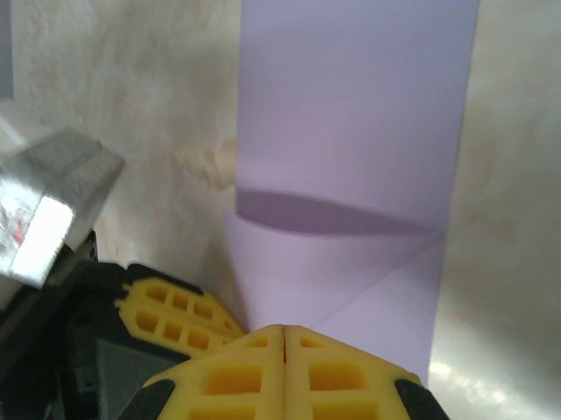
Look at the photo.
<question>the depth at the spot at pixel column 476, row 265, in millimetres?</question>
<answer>Somewhere near 99 millimetres.</answer>
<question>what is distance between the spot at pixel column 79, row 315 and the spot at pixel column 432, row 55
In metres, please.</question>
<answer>They're about 0.157 metres apart.</answer>
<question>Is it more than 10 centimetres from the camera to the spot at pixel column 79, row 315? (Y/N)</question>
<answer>Y.</answer>
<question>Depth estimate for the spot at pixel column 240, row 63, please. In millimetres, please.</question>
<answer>Maybe 162 millimetres.</answer>
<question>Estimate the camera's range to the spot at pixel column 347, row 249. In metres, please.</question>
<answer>Somewhere near 0.129 metres.</answer>
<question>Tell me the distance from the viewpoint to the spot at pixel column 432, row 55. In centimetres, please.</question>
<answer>Looks like 10.4 centimetres.</answer>
